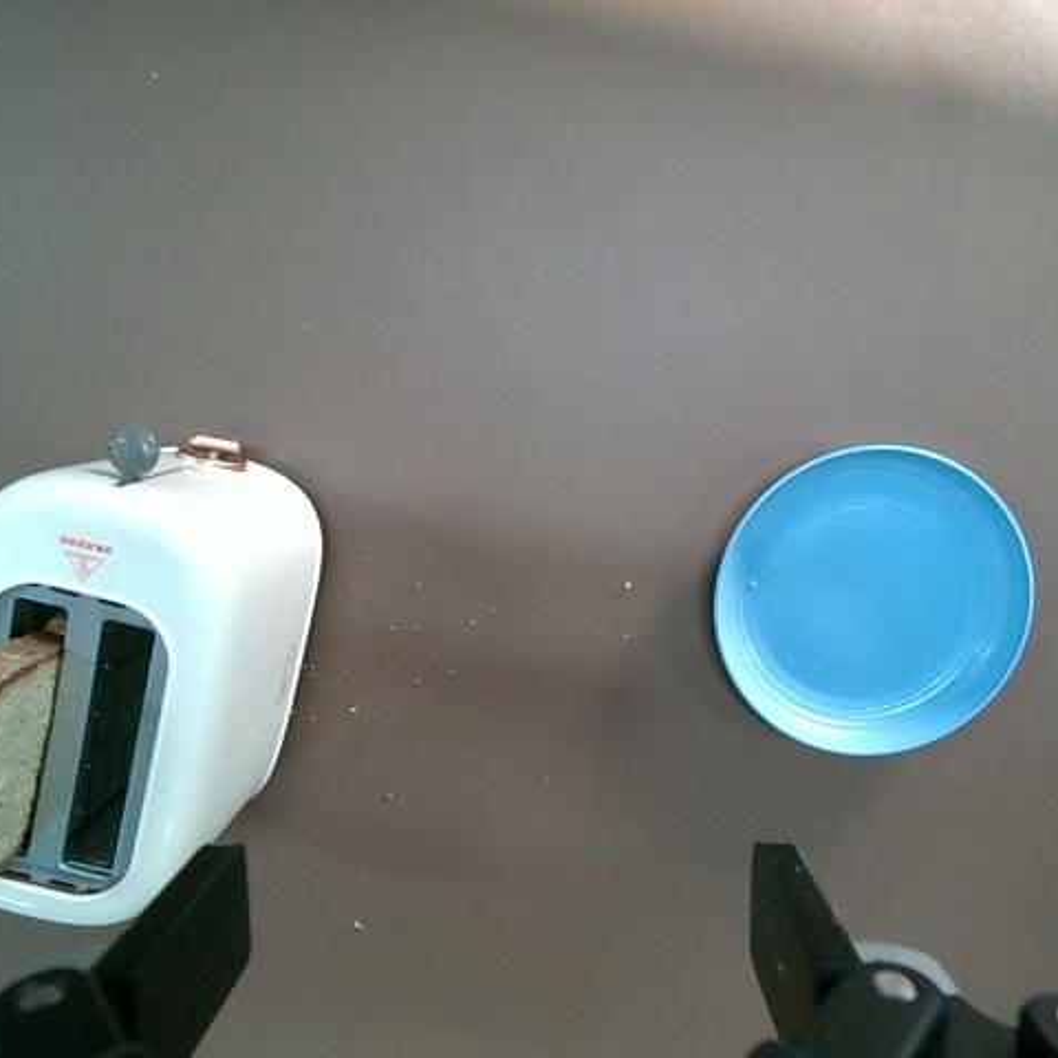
| proximity winner the white toaster at (x=177, y=640) vs the blue plate at (x=878, y=602) | the white toaster |
| true width of the blue plate at (x=878, y=602) | 201 millimeters |
| the white toaster at (x=177, y=640) / the blue plate at (x=878, y=602) distance | 413 millimeters |
